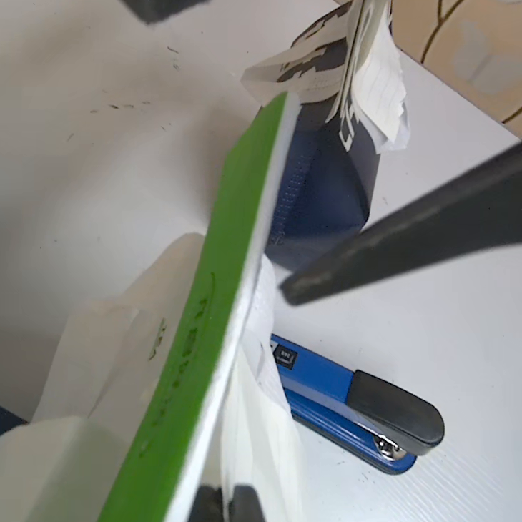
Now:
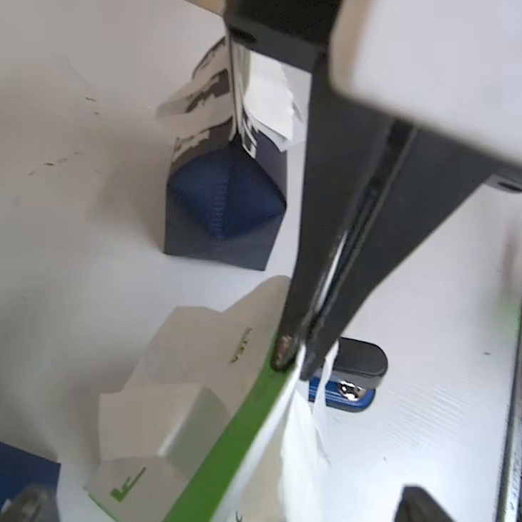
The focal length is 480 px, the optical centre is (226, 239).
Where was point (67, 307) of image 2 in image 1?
[97, 264]
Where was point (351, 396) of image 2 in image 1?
[386, 454]
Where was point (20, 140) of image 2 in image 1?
[90, 74]
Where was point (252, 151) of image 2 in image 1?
[347, 143]
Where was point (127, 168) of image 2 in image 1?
[195, 132]
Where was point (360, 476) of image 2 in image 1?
out of view
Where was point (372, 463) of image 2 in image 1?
out of view
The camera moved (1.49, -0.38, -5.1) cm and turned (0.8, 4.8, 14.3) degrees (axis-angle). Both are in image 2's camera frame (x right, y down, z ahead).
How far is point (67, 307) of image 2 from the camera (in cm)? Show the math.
Match in image 1: (97, 264)
Lens distortion: small
With the camera's turn undone = (97, 264) rotated by (-0.8, -4.8, -14.3) degrees = (64, 308)
Parallax in x = 64 - 67 = -3 px, too small to triangulate
Estimated depth ≈ 41.6 cm
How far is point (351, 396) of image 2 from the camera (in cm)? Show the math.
Match in image 1: (386, 454)
Lens distortion: small, but non-square pixels can throw off triangulation
Estimated depth ≈ 39.6 cm
